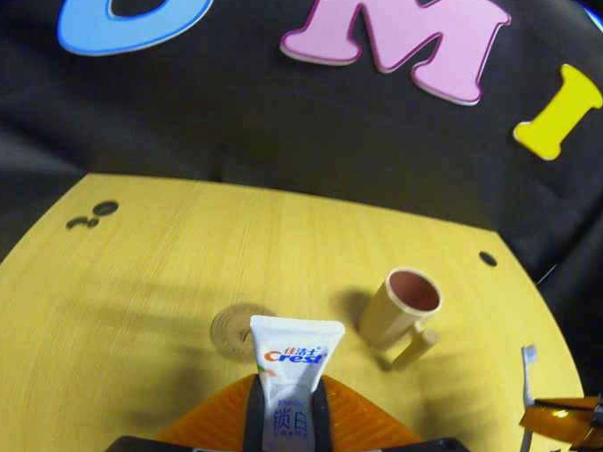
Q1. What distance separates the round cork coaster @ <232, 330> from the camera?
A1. Maybe 31.9 cm.

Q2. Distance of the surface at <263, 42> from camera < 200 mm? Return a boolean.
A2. False

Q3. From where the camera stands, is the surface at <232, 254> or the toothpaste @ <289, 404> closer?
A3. Should be the toothpaste @ <289, 404>.

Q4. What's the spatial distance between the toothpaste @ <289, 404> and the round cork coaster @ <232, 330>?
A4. ~23.4 cm

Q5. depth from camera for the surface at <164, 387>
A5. 22.9 cm.

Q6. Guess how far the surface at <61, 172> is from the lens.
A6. Its depth is about 47.6 cm.

